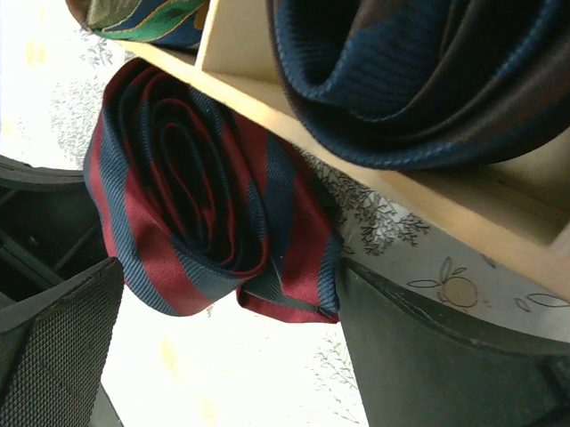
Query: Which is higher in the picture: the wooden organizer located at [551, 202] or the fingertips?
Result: the wooden organizer located at [551, 202]
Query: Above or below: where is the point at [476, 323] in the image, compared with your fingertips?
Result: below
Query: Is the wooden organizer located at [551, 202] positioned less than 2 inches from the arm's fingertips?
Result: nope
